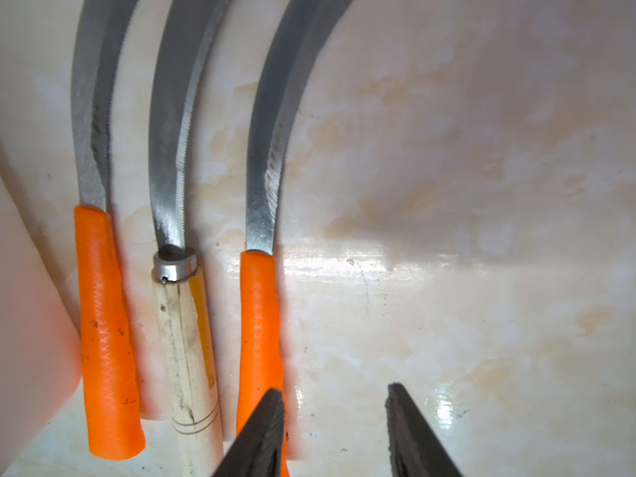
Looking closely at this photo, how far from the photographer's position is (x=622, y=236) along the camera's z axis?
0.104m

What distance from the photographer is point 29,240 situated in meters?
0.152

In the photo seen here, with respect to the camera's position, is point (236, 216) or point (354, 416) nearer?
point (236, 216)

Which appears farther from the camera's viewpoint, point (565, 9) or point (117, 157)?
point (117, 157)

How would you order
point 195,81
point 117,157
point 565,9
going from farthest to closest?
point 117,157 → point 195,81 → point 565,9

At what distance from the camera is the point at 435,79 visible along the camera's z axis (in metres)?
0.100

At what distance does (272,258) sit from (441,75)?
9.4cm

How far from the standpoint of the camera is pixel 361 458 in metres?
0.178

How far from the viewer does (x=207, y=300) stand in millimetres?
157

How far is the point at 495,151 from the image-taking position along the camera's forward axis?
104mm

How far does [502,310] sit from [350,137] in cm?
9.6

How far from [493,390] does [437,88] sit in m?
0.134

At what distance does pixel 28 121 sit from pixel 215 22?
101 millimetres

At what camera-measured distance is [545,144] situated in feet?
0.327

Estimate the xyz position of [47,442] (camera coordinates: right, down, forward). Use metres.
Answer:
(-0.209, 0.149, 0.244)

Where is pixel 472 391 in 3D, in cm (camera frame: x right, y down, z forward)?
(7.8, 7.1, 14.4)

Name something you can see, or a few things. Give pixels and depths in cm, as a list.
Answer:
- loose orange-handled sickle (258, 330): 14.1 cm

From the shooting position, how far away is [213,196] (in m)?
0.135
